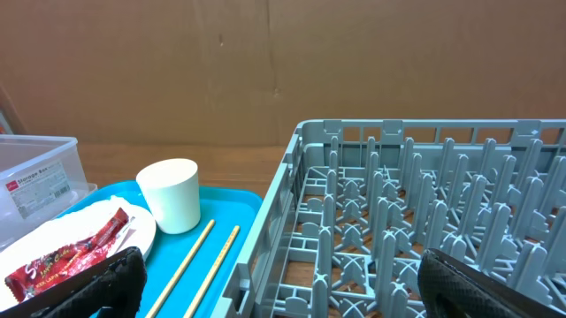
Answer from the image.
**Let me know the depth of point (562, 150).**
40.1 centimeters

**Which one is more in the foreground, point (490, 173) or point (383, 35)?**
point (490, 173)

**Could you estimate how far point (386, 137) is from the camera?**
45.8 centimeters

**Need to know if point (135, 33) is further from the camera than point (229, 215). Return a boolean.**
true

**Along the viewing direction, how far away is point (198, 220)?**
40.5 centimeters

